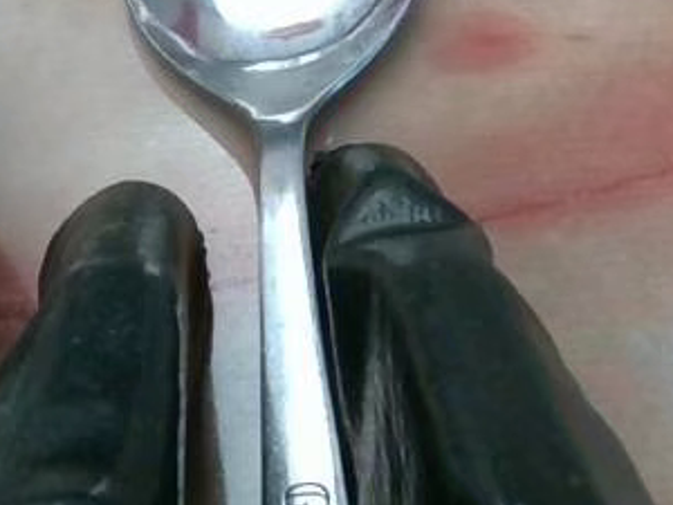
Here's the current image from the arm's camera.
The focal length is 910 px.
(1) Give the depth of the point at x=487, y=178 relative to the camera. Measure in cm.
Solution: 10.8
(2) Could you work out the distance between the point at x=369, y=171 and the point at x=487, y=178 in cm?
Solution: 1.7
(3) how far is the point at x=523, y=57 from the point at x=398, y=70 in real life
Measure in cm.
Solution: 1.6
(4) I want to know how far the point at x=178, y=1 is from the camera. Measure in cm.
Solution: 12.3
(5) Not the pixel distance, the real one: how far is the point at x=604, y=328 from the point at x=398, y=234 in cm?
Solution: 2.8
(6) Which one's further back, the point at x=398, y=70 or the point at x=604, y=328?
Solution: point at x=398, y=70
